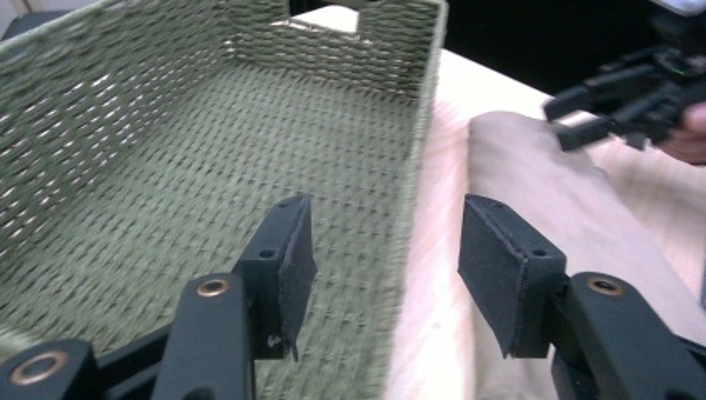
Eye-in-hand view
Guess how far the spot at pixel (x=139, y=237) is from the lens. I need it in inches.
around 10.9 inches

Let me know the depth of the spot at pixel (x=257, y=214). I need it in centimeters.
around 30.4 centimeters

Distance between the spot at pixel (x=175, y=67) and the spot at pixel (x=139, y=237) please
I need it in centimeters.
around 18.5 centimeters

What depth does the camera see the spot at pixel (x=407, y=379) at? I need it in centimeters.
around 22.8 centimeters

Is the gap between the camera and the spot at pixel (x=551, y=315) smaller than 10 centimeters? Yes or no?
yes

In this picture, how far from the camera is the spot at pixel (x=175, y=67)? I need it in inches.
around 14.3 inches

